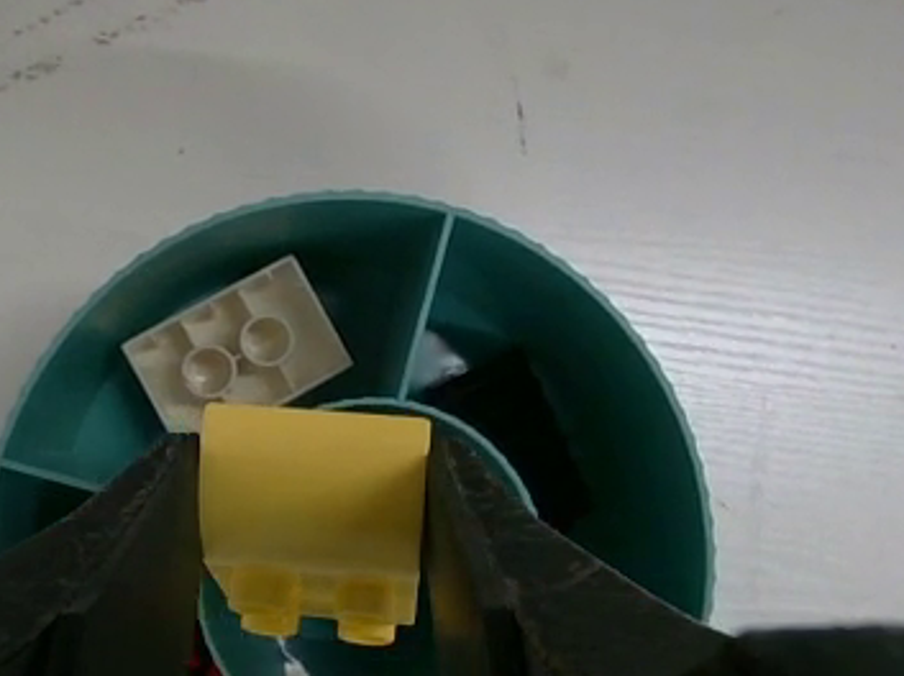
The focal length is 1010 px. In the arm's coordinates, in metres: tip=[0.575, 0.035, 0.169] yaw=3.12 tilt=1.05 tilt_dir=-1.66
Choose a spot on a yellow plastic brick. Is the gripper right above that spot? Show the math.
Yellow plastic brick: pixel (311, 492)
Going straight down, the gripper lands at: (311, 456)
Offset right in the image ~ -0.001 m
Offset up in the image ~ -0.005 m
Image right, in the arm's axes = (cos(yaw), sin(yaw)) = (cos(3.12), sin(3.12)) = (-1.000, 0.022)
Image up, in the arm's axes = (-sin(yaw), cos(yaw)) = (-0.022, -1.000)
Move = offset right * image right + offset up * image up = -0.001 * (-1.000, 0.022) + (-0.005) * (-0.022, -1.000) = (0.001, 0.005) m
New position = tip + move = (0.575, 0.035) + (0.001, 0.005) = (0.576, 0.040) m
Distance to move = sqrt(0.001**2 + 0.005**2) = 0.005 m
Lined up (within 0.02 m)? 0.005 < 0.02, so yes
